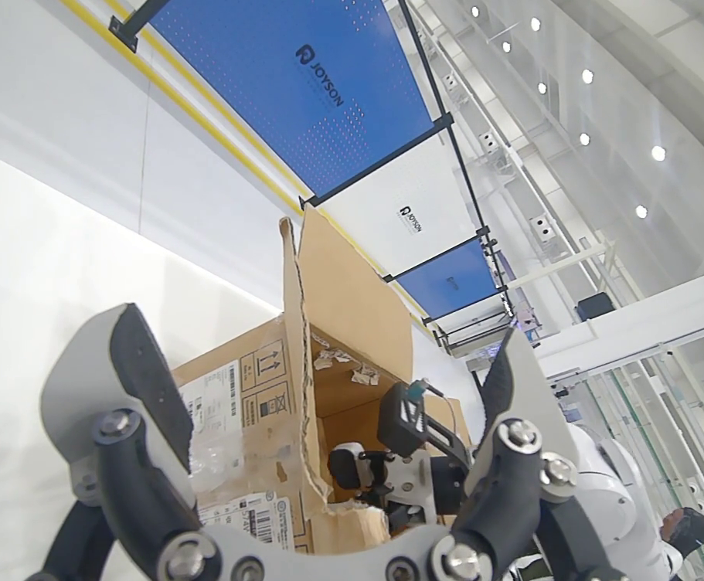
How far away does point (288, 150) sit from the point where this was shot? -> 2.32 m.
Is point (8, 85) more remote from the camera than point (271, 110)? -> No.
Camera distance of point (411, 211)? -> 3.08 m.
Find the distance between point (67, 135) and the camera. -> 1.12 m.
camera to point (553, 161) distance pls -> 6.72 m.
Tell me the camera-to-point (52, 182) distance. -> 1.00 m.
